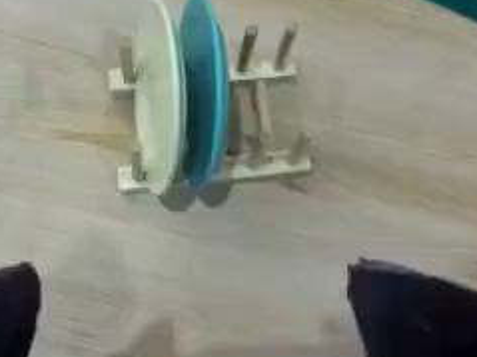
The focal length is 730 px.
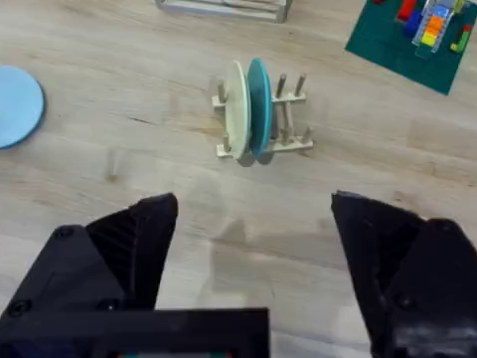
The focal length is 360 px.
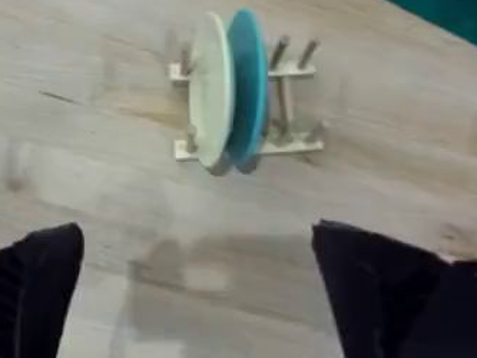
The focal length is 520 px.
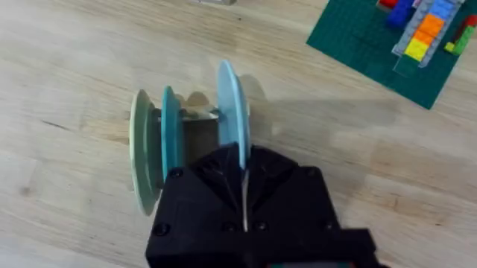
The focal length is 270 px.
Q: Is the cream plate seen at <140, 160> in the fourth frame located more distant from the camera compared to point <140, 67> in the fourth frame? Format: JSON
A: {"estimate": false}
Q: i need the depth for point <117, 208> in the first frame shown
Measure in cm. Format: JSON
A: {"estimate_cm": 47.6}
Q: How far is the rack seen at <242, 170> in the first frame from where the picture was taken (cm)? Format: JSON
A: {"estimate_cm": 48.1}
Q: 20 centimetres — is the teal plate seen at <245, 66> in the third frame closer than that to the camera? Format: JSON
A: {"estimate": false}
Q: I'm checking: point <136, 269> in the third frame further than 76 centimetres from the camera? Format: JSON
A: {"estimate": false}
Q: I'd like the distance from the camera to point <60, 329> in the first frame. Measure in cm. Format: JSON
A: {"estimate_cm": 45.0}
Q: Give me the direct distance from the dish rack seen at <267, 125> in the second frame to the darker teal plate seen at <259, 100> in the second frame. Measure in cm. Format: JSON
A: {"estimate_cm": 3.5}
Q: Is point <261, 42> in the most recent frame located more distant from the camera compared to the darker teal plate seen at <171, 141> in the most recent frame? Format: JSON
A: {"estimate": true}
